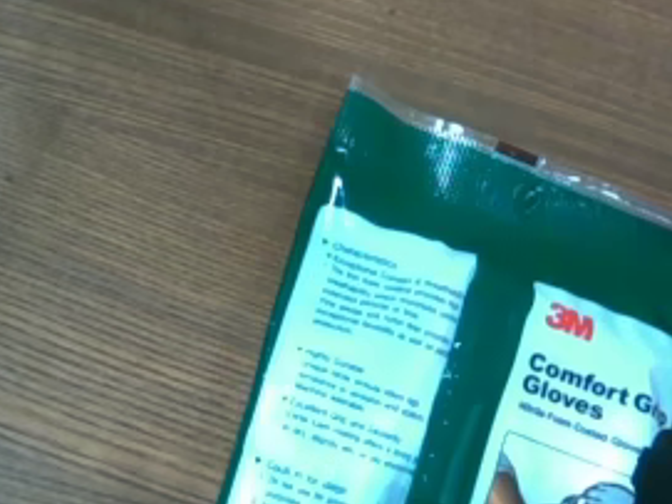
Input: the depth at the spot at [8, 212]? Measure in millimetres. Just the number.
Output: 236
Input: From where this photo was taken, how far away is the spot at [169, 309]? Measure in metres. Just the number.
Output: 0.24
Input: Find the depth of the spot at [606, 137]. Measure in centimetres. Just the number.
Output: 30
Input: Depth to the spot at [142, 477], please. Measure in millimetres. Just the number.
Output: 235
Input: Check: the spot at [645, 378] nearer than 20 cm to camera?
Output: No.
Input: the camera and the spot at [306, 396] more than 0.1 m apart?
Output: Yes.
